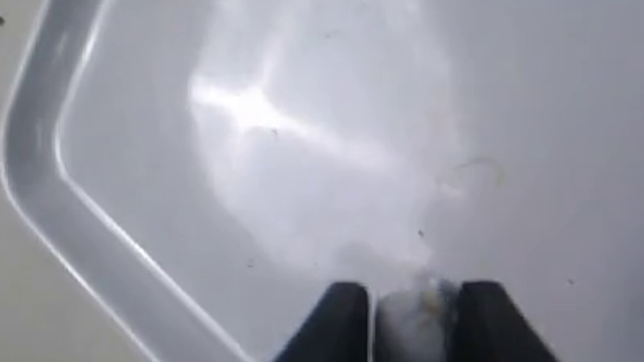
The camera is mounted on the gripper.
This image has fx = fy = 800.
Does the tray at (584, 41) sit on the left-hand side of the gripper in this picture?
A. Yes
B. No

B.

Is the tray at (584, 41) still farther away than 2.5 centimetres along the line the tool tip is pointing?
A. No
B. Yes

B.

